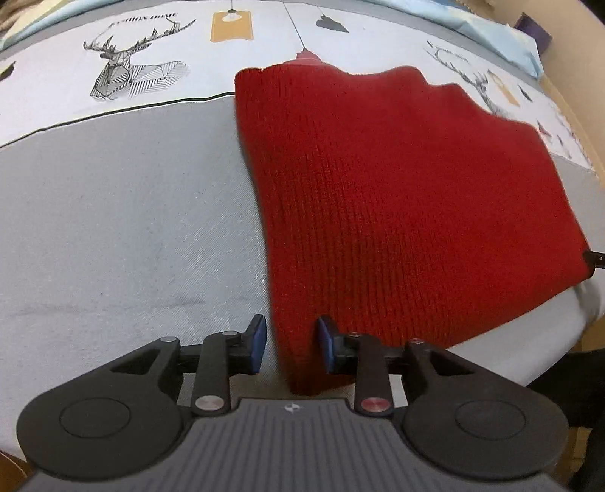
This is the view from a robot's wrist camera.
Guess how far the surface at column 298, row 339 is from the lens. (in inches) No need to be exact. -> Looks like 6 in.
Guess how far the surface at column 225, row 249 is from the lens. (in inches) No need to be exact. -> Looks like 8 in.
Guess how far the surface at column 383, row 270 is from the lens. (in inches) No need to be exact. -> Looks like 7 in.
